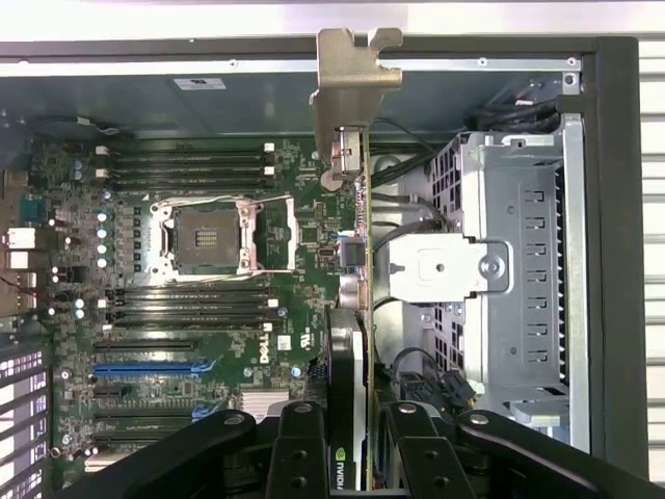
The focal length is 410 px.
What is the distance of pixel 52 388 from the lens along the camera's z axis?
14.52 inches

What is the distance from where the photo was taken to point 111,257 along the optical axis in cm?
36.8

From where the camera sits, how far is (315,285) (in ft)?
1.211

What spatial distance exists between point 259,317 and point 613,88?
301mm

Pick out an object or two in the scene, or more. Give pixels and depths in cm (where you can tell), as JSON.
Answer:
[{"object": "gpu", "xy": [358, 312]}, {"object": "motherboard", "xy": [208, 239], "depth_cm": 36.7}, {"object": "metal drive cage", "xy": [520, 260], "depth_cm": 29.0}]

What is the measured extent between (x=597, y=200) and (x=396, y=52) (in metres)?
0.138

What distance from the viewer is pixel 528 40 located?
22.9cm

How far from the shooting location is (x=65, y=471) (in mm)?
365

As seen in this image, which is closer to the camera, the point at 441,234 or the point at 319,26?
the point at 441,234

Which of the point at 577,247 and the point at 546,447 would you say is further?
the point at 577,247

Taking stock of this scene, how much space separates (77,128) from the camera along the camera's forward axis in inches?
13.28

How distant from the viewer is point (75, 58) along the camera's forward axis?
0.224 m

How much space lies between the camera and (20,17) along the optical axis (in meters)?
0.392

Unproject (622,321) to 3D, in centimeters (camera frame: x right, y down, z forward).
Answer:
(16.0, 3.7, 22.2)

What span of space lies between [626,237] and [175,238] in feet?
1.099

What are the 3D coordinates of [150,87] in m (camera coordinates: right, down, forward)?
(-0.117, -0.107, 0.261)

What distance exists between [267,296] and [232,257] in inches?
1.87

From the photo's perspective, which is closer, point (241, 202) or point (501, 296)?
point (501, 296)
